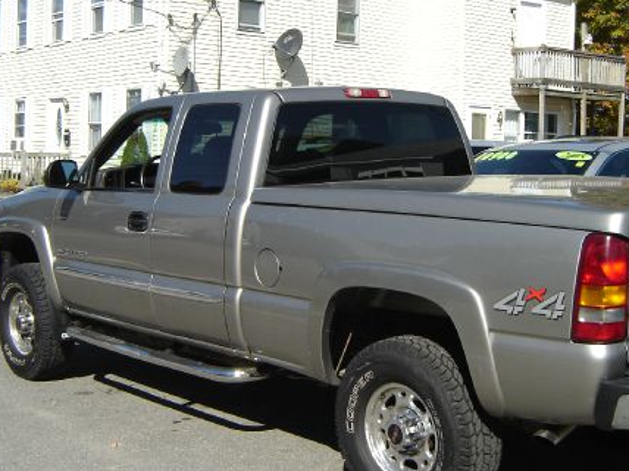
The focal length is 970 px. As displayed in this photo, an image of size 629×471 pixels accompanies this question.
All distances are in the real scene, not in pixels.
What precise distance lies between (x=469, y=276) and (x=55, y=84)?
2337 centimetres

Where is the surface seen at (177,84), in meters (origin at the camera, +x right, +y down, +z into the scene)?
(-3.04, -3.36, 21.59)

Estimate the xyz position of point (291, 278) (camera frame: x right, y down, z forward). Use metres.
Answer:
(-0.11, 0.21, 4.81)

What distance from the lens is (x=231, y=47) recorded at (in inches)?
872

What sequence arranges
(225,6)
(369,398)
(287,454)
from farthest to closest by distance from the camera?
1. (225,6)
2. (287,454)
3. (369,398)

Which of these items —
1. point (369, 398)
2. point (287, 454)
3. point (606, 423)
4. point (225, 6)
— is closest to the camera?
point (606, 423)

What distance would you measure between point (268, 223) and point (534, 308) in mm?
1626

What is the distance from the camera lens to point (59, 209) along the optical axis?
21.8 ft

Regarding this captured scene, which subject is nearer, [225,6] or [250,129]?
[250,129]

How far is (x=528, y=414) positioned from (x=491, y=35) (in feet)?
76.2

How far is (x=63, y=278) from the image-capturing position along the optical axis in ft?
21.7

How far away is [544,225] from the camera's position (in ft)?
12.4

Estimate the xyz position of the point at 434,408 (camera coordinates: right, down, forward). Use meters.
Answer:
(0.52, 0.75, 4.21)

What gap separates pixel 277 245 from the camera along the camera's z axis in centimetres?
489

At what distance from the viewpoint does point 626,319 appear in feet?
12.2

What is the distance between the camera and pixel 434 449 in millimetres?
4345

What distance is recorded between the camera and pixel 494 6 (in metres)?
25.9

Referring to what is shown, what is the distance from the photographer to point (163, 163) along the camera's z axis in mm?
5813

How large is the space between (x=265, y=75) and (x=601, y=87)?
10.2m

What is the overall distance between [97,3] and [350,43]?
6.24 meters

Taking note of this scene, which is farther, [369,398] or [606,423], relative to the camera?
[369,398]

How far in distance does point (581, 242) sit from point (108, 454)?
303 centimetres
